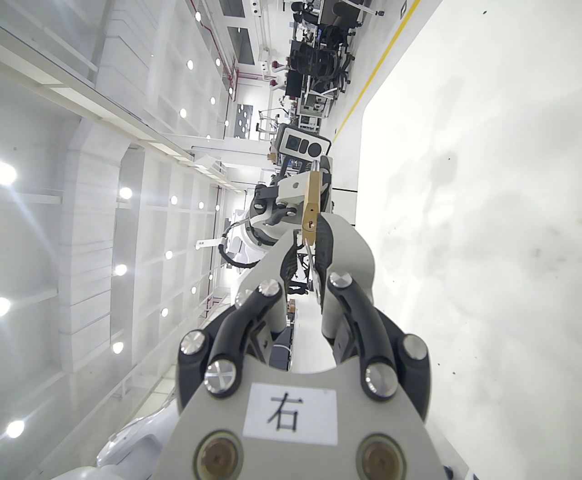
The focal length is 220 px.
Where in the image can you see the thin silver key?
(316,288)

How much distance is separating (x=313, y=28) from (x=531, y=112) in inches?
207.93

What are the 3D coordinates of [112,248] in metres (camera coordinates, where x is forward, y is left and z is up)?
(3.422, 3.069, -0.359)

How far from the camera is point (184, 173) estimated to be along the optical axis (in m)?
5.305

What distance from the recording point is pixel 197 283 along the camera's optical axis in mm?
6299

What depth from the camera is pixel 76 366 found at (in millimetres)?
2838

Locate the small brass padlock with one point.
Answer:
[311,199]

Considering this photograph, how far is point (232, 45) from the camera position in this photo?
6160 mm

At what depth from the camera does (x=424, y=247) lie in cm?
31.6

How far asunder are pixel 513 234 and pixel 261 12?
271.36 inches

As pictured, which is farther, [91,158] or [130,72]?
[130,72]

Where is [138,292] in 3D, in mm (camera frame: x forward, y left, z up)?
(4050, 3073, -1282)

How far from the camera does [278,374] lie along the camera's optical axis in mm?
61

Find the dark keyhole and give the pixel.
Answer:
(309,224)

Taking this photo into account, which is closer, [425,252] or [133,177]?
[425,252]

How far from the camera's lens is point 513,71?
0.191m

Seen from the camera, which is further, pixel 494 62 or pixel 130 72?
pixel 130 72

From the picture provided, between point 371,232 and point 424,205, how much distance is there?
0.636 ft

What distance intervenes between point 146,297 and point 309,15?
6.151 m

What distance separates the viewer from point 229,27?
5767 mm
